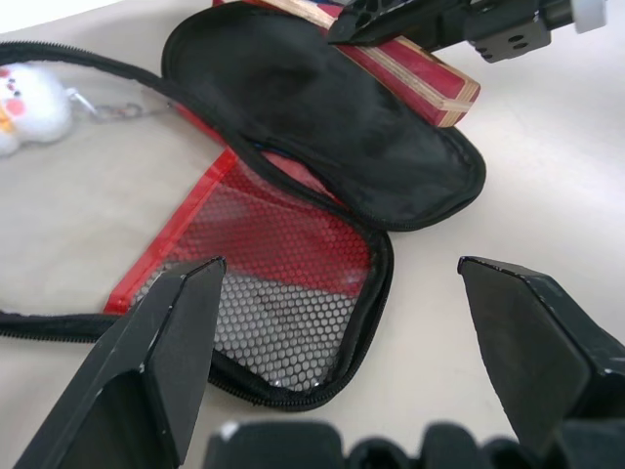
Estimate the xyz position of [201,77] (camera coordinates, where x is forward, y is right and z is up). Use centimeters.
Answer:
(28.7, -8.3, 11.9)

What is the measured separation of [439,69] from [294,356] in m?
0.152

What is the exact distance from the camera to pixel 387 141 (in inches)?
10.40

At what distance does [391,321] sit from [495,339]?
11.6cm

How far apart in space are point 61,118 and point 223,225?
5.06 inches

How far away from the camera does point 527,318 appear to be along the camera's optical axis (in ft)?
0.241

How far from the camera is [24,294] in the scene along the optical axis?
0.186 metres

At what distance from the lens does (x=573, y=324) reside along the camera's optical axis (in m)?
0.065

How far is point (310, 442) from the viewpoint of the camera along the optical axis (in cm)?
5.1

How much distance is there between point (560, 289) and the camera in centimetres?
7.3

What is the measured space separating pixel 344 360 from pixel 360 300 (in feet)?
0.112

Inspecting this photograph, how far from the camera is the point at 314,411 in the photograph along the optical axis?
17.2 centimetres

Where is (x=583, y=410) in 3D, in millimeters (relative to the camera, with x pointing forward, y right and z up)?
(61, 43, -28)

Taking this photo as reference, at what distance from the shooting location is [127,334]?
0.064m

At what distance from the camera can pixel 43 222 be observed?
8.37 inches

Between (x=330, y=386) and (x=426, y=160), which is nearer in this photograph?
(x=330, y=386)

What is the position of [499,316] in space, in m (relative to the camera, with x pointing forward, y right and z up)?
(0.084, 0.041, -0.018)

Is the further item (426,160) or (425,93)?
(426,160)

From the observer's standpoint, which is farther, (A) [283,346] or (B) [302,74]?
(B) [302,74]

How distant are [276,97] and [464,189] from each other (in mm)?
146

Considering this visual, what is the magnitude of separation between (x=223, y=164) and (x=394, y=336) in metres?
0.145
